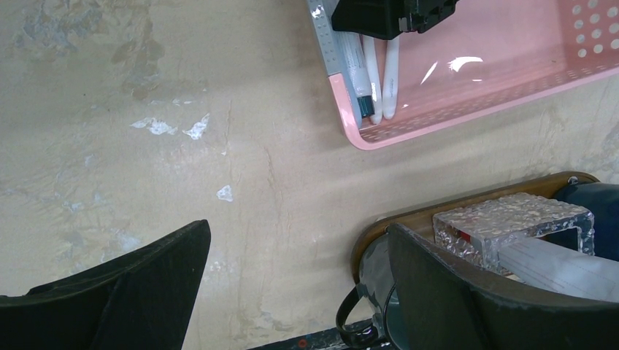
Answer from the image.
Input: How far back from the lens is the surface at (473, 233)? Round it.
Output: About 0.27 metres
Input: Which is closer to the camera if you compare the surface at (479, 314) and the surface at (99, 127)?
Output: The surface at (479, 314)
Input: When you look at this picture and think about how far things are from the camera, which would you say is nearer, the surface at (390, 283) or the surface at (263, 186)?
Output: The surface at (390, 283)
